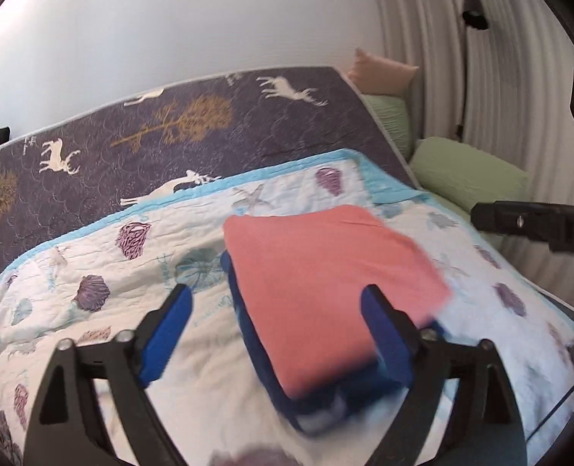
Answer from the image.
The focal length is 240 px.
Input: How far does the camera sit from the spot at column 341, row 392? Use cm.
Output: Approximately 13.8 centimetres
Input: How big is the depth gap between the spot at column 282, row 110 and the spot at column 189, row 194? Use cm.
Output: Approximately 21.4 centimetres
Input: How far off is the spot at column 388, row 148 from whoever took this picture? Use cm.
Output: Approximately 81.9 centimetres
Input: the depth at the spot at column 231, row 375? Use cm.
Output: Approximately 22.4 centimetres
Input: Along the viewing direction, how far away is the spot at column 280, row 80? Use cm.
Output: Approximately 82.4 centimetres
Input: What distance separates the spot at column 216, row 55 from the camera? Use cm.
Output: Approximately 76.1 centimetres
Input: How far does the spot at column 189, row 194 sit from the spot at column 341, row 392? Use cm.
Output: Approximately 55.0 centimetres
